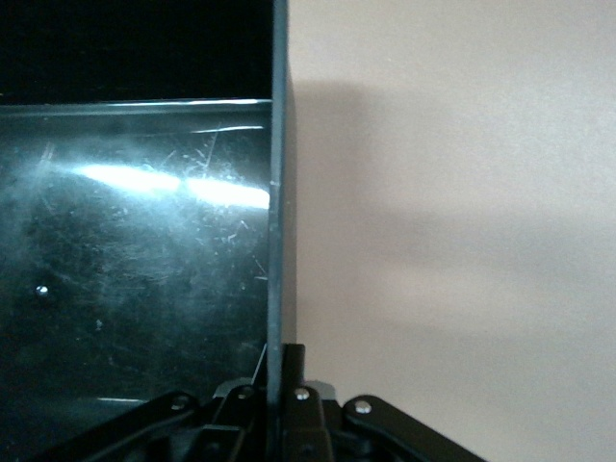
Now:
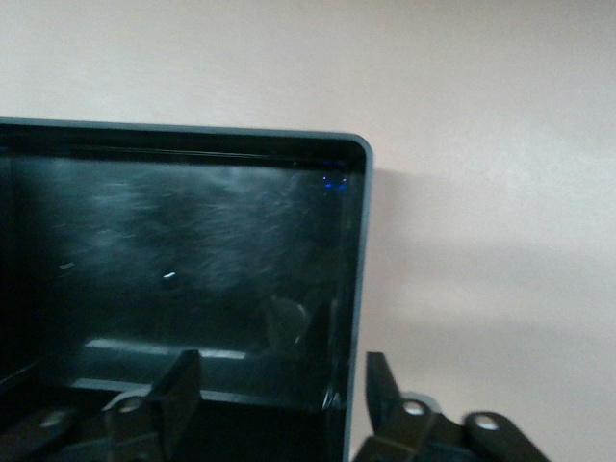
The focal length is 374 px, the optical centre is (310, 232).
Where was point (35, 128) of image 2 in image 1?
out of view
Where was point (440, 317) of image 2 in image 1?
[503, 331]
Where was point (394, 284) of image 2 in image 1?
[440, 282]
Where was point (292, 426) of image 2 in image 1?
out of view
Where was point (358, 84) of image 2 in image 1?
out of view
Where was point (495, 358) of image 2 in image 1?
[577, 391]
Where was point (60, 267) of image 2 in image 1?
out of view
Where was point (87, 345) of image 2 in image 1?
out of view
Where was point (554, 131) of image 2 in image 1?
out of view
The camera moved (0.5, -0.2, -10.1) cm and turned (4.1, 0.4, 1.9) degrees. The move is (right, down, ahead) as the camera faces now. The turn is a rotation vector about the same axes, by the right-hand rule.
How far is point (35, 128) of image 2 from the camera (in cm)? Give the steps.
Same point in image 1: out of view, so can't triangulate
Estimated depth ≈ 21.7 cm
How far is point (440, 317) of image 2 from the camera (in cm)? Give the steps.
Same point in image 1: (503, 331)
Lens distortion: small
Without the rotation = (503, 331) rotated by (-4.1, -0.4, -1.9) degrees = (507, 353)
Shift in x = 507 − 440 = 67 px
Pixels from centre = 507 − 310 = 197 px
Depth = (focal length × move right − pixels from centre × move ahead) / shift = (374 × 0.5 − 197 × (-10.1)) / 67 = (187 − (-1989.7)) / 67 = 2176.7 / 67 = 32.5 cm
